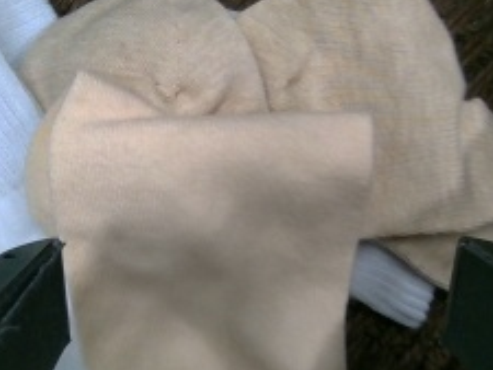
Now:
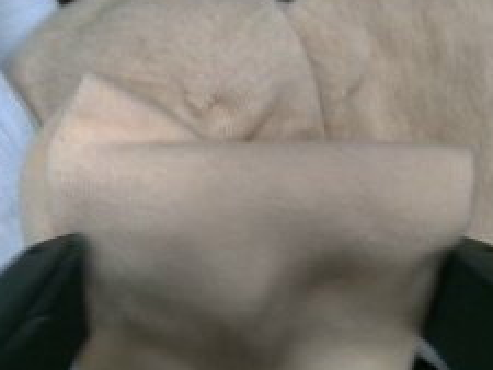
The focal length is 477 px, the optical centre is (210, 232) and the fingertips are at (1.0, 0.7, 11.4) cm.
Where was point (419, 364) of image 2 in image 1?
[355, 302]
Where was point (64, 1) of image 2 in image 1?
[61, 13]
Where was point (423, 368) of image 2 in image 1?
[361, 310]
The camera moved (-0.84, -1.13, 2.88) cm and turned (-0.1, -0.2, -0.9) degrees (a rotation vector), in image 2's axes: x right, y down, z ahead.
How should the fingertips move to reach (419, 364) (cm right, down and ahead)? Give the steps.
Same point in image 1: (355, 302)
Lens distortion: small
Corrected for the turn = (355, 302) rotated by (0.1, 0.2, 0.9) degrees = (356, 304)
Shift in x = 356 − 419 = -63 px
Pixels from centre = 356 − 210 = 146 px
Depth = (focal length × move right − pixels from centre × move ahead) / shift = (477 × (-0.84) − 146 × 2.88) / (-63) = (-400.68 − 420.48) / (-63) = -821.16 / (-63) = 13.0 cm
Right of the camera = (x − centre x) × depth / focal length = (419 − 210) × 13.0 / 477 = 5.7 cm
Down from the camera = (y − centre y) × depth / focal length = (364 − 232) × 13.0 / 477 = 3.6 cm
Offset = (right, down, depth) − fingertips = (5.7, 3.6, 13.0) − (1.0, 0.7, 11.4) = (4.7, 2.9, 1.6) cm
Between the fingers? no
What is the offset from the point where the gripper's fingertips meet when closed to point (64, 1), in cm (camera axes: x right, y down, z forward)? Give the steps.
Same point in image 1: (61, 13)
Lens distortion: small
Corrected for the turn = (61, 13) rotated by (0.1, 0.2, 0.9) degrees = (66, 10)
Shift in y = 10 − 1 = 9 px, too small to triangulate
Depth by eye ≈ 12.8 cm
Right of the camera = (x − centre x) × depth / focal length = (64 − 210) × 12.8 / 477 = -3.9 cm
Down from the camera = (y − centre y) × depth / focal length = (1 − 232) × 12.8 / 477 = -6.2 cm
Offset = (right, down, depth) − fingertips = (-3.9, -6.2, 12.8) − (1.0, 0.7, 11.4) = (-4.9, -6.9, 1.4) cm
Between the fingers? no
